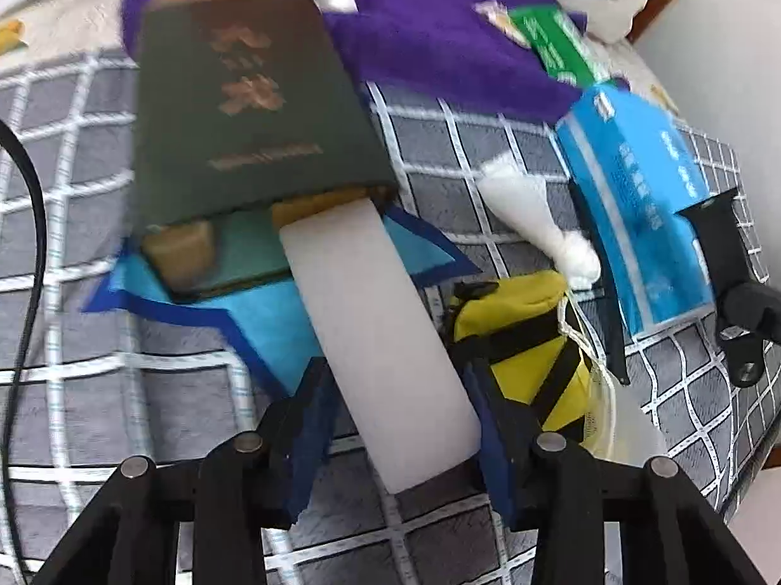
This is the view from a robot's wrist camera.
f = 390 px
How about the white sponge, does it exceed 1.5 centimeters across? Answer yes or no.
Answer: yes
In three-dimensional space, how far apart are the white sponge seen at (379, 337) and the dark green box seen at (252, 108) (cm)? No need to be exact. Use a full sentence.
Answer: distance from the white sponge to the dark green box is roughly 8 centimeters
